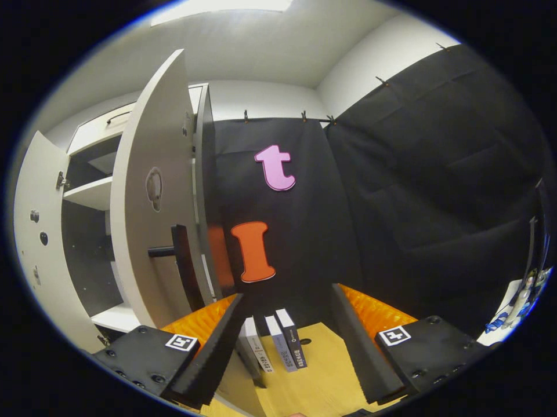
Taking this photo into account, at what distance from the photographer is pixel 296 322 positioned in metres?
0.857

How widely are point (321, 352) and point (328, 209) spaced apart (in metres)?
0.841

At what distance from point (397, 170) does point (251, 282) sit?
0.957m

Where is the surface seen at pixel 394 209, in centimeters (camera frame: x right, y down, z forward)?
(56.6, 0.2, 78.3)

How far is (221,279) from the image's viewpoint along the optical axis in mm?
379

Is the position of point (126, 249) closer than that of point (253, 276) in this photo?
Yes

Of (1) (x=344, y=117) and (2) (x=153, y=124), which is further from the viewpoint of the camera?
(1) (x=344, y=117)

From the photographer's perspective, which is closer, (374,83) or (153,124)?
(153,124)

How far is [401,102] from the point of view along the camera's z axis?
23.84 inches

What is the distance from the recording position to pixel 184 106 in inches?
11.99

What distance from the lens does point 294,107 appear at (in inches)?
70.90

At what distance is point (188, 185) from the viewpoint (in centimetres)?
34.5

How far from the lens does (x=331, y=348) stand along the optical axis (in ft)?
1.956

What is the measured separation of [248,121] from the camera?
3.438ft

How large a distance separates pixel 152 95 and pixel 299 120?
1.156 m

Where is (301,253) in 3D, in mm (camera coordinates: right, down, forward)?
(118, 263, 929)

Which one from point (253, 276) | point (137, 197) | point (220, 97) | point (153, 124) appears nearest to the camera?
point (137, 197)

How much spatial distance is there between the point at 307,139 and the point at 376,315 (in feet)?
3.808

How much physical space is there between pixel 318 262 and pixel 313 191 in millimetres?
439

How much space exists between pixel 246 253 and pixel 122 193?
819mm

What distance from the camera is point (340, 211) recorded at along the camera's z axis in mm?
993

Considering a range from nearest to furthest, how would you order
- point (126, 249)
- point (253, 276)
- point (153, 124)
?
point (126, 249)
point (153, 124)
point (253, 276)

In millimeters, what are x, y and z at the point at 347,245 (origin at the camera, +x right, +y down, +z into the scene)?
(383, 233, 959)
